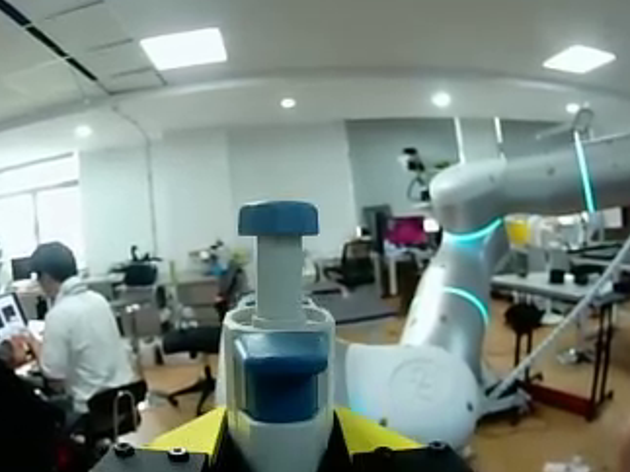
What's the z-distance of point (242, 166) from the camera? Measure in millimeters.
5047
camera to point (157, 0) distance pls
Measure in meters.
2.111
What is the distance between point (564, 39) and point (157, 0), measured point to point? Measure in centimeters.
327.8
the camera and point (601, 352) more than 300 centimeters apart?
No
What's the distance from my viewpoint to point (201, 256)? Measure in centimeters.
417.9
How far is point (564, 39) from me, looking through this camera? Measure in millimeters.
2890
